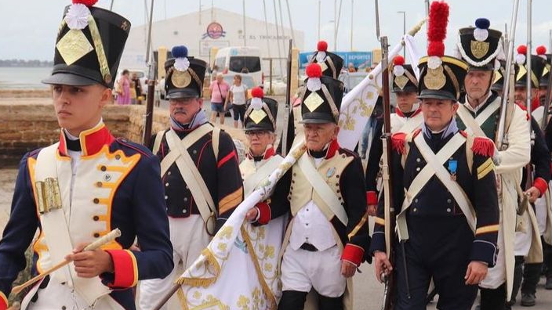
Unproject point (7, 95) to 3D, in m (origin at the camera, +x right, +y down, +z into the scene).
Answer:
(-12.95, -2.90, 53.37)

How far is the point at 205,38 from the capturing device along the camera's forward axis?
2611 inches

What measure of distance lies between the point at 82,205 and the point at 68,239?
141 millimetres

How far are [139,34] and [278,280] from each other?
5418cm

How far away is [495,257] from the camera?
643 cm

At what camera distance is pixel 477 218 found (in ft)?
20.9

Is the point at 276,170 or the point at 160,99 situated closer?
the point at 276,170

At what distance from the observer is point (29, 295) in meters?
4.08

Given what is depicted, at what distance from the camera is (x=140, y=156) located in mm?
4188

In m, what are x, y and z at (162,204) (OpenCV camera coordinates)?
(-0.43, 0.19, 4.20)

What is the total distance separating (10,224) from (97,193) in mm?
385

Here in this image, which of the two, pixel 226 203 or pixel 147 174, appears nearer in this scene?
pixel 147 174

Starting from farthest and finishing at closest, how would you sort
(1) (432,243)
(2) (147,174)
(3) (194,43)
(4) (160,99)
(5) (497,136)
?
(3) (194,43), (4) (160,99), (5) (497,136), (1) (432,243), (2) (147,174)

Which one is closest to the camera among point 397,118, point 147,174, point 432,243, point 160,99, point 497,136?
point 147,174

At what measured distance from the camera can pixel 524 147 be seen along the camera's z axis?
7.71 meters

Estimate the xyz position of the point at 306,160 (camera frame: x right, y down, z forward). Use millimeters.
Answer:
(190, 37, 7041)

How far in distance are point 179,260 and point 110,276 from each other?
350cm

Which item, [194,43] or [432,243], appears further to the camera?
[194,43]

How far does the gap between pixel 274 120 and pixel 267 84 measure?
38.2 m

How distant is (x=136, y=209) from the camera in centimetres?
412

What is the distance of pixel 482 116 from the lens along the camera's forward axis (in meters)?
7.71

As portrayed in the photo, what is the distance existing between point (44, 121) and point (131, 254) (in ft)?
108

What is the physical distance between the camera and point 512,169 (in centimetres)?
761
